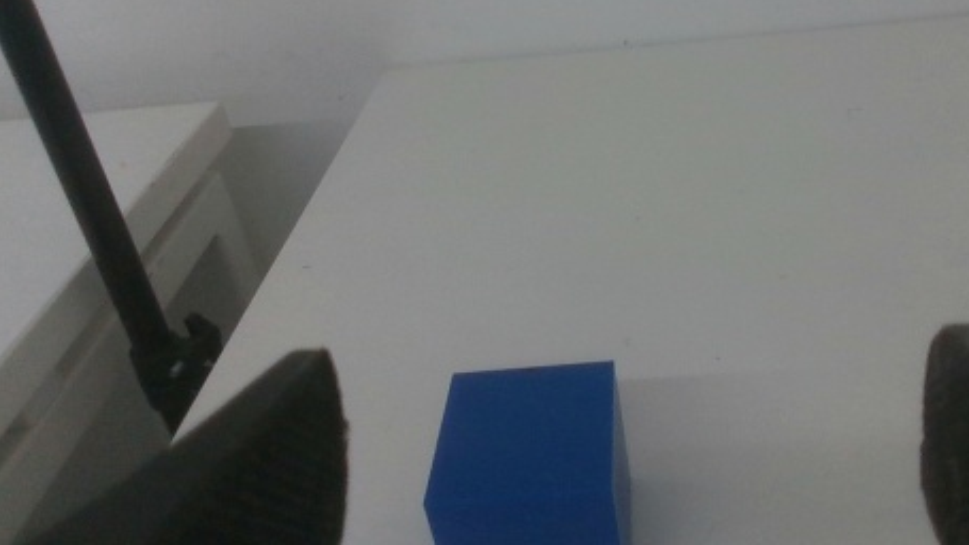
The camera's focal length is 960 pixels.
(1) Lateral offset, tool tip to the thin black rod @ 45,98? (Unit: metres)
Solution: About 0.254 m left, I think.
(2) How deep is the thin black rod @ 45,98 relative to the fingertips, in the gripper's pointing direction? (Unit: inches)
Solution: 12.3 in.
